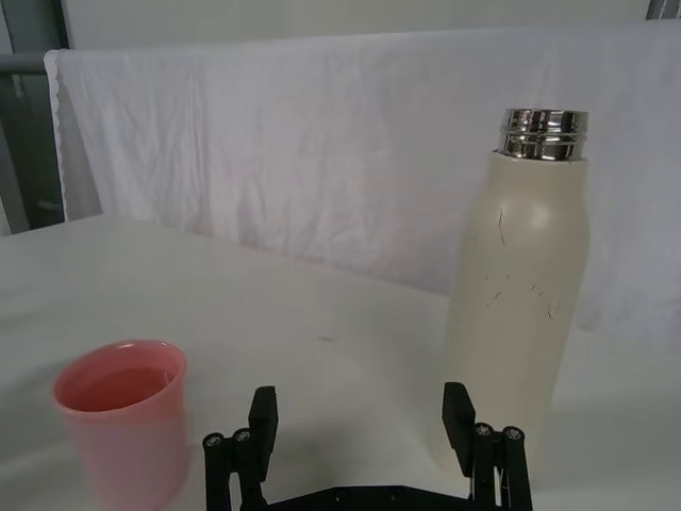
I want to know how far point 451,360 is from the camera.
(1) 0.24 m
(2) 0.36 m
Answer: 1
What is the direct line distance between point 87,180 and point 482,89?
(1) 0.85 m
(2) 0.39 m
(3) 1.86 m
(4) 4.07 m
Answer: 1
How far from the camera would you say point 87,180 is?
(1) 3.05 m
(2) 1.68 m
(3) 0.51 m
(4) 0.93 m
Answer: 4
Looking at this photo, what's the depth of point 154,350?
(1) 0.12 m
(2) 0.17 m
(3) 0.38 m
(4) 0.26 m
Answer: 4
What is the direct line distance between point 451,360 and point 154,350?
(1) 0.18 m
(2) 0.34 m
Answer: 1
